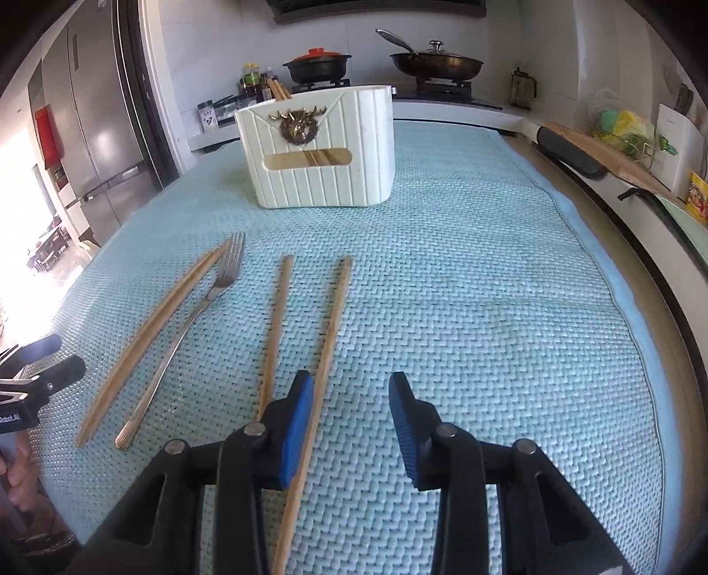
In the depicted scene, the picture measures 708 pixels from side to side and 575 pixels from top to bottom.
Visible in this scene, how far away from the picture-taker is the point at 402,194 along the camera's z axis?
11.53 inches

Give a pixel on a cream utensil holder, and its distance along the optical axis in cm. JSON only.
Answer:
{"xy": [319, 151], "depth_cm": 23.3}

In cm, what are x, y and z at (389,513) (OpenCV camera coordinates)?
(1.8, 9.5, 9.8)

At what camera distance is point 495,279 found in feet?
0.618

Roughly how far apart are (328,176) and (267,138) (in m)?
0.077

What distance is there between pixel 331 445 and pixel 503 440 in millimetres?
90

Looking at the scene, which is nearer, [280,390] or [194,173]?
[280,390]

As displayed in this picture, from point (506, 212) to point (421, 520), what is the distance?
0.295 meters

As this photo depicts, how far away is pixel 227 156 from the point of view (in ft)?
1.792

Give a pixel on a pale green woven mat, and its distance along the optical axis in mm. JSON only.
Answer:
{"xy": [487, 310], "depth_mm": 169}

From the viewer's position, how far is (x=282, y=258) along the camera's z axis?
22.9 cm

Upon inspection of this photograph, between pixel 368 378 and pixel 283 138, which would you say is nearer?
pixel 368 378

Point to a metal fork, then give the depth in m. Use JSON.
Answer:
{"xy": [186, 327], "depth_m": 0.184}

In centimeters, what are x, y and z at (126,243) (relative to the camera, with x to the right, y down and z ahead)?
(-36.6, -10.4, 32.6)

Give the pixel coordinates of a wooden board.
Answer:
[611,155]

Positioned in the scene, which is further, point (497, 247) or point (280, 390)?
point (497, 247)

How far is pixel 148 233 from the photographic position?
328mm

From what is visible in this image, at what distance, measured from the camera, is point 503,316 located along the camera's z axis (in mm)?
164

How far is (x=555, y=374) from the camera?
0.425 ft

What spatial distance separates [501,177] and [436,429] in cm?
38.8

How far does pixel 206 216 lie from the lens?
32.0 centimetres
